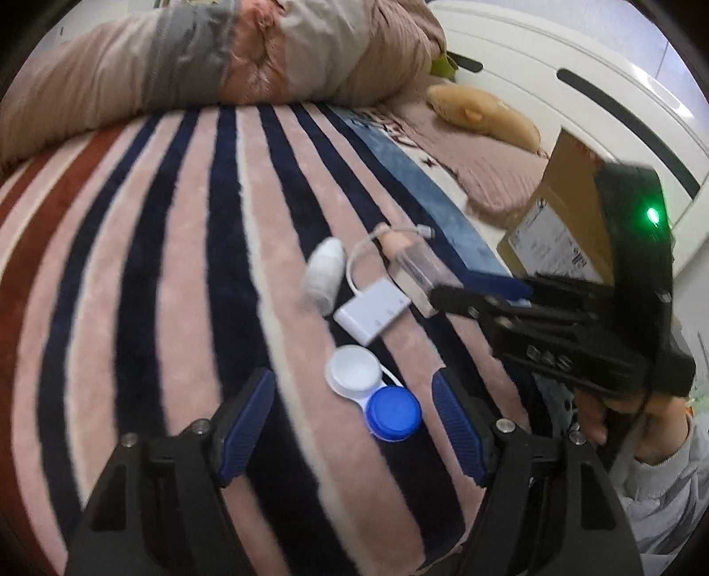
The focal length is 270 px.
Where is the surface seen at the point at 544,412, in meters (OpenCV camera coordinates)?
(0.169, 0.099, 0.181)

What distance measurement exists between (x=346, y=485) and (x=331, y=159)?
0.341 metres

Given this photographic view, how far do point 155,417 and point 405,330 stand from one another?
168 millimetres

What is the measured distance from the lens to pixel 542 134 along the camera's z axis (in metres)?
0.538

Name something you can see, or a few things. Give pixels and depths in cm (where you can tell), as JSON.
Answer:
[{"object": "pink pillow", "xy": [500, 181], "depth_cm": 32.2}, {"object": "small white bottle", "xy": [325, 274], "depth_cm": 17.5}, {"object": "white adapter hub", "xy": [372, 317], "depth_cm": 17.3}, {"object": "pink cap", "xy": [396, 244], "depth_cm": 21.6}, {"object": "rolled quilt", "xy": [221, 66]}, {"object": "striped blanket", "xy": [186, 274], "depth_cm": 15.9}]

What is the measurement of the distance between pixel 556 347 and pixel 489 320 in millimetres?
45

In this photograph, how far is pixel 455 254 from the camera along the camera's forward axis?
0.266 m

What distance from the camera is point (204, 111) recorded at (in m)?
0.345

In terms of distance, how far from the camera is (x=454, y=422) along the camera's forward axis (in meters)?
0.089

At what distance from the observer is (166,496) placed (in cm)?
8.1

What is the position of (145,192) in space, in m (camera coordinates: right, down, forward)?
(-0.203, -0.104, 0.192)

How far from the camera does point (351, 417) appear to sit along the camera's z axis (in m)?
0.141

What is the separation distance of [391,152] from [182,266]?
14.40 inches

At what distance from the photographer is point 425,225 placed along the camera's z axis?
0.917 ft

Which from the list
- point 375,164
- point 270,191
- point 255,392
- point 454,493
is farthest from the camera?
point 375,164

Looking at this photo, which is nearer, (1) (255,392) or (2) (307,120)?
(1) (255,392)

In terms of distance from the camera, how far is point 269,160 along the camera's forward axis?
0.908 ft

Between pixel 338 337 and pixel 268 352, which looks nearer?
pixel 268 352
